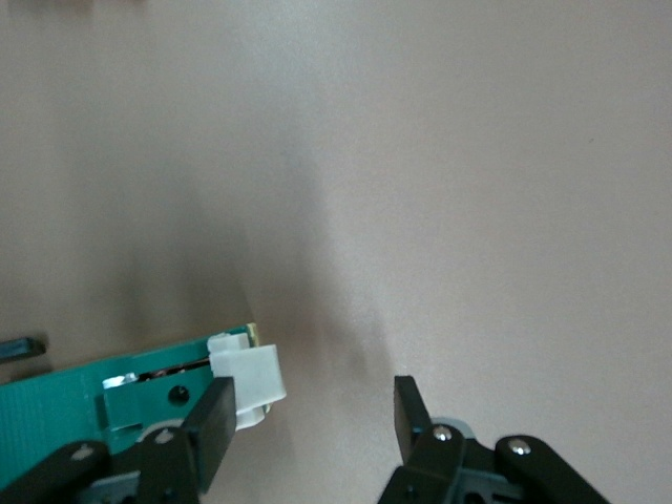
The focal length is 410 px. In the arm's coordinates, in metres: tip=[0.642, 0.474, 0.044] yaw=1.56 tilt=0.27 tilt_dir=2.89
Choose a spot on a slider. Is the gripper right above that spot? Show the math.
Slider: at (252, 374)
Where the gripper would land: (311, 381)
Gap right in the image ≈ -0.023 m
Gap up in the image ≈ 0.011 m
Image right, in the arm's axes = (cos(yaw), sin(yaw)) = (cos(1.56), sin(1.56)) = (0.011, 1.000)
Image up, in the arm's axes = (-sin(yaw), cos(yaw)) = (-1.000, 0.011)
Move = gap right × image right + gap up × image up = -0.023 × (0.011, 1.000) + 0.011 × (-1.000, 0.011) = (-0.011, -0.023) m
Goal = tip + move = (0.642, 0.474) + (-0.011, -0.023) = (0.631, 0.451) m
Distance to move = √((-0.011)² + (-0.023)²) = 0.025 m
Lined up (within 0.02 m)? 0.025 ≥ 0.02, so no
